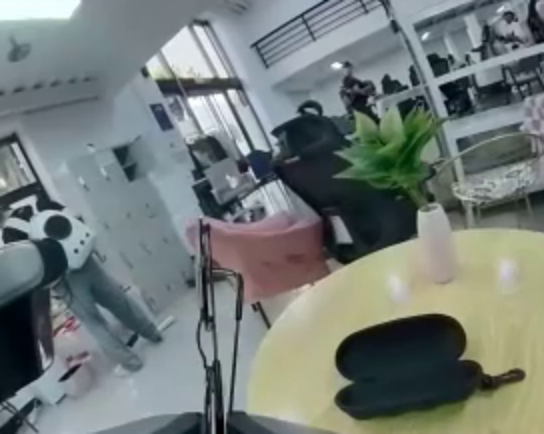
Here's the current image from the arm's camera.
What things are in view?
A round yellow table, an open black case, a plant in a white vase, two small white objects, chairs, lockers and people are in view.
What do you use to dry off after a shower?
A towel
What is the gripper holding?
The gripper doesn't appear to be holding anything.
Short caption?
Open black case on a round table
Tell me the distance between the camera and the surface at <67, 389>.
It's about 1.8 m away.
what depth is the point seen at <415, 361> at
It's about 0.3 m away.
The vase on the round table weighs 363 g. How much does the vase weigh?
363 g
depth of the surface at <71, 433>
I'd say 1.5 m.
